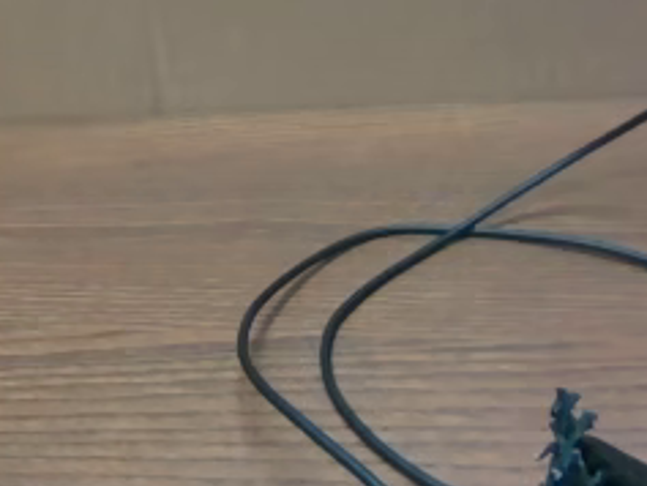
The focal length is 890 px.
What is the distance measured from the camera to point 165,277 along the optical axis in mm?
462

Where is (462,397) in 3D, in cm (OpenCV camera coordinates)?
(5.2, 6.0, 38.2)

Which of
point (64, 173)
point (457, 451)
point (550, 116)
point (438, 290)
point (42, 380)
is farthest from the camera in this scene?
point (550, 116)

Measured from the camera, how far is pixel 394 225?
49.5cm

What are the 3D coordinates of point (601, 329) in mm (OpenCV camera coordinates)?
(114, 35, 418)

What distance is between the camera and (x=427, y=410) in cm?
37.6

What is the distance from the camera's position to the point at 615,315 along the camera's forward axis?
0.42 meters

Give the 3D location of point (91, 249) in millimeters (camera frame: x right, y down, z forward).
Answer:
(-129, 5, 485)

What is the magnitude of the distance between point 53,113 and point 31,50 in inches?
2.03

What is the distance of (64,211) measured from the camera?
1.717 feet

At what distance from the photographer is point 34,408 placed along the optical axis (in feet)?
1.24

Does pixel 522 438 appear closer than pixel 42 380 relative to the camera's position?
Yes

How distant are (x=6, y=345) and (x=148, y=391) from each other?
0.268 feet

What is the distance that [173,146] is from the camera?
0.60 meters

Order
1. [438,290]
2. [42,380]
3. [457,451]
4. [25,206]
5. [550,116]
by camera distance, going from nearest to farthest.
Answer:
[457,451], [42,380], [438,290], [25,206], [550,116]

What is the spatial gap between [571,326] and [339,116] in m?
0.25

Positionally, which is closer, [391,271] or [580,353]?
[580,353]

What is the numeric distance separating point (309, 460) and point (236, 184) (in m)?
0.23

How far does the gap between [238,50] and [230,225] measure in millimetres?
167

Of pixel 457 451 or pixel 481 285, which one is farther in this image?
pixel 481 285

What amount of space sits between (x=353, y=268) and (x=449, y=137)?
0.16m

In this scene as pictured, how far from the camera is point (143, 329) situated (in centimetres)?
42.3

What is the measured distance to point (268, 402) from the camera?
38.1 centimetres
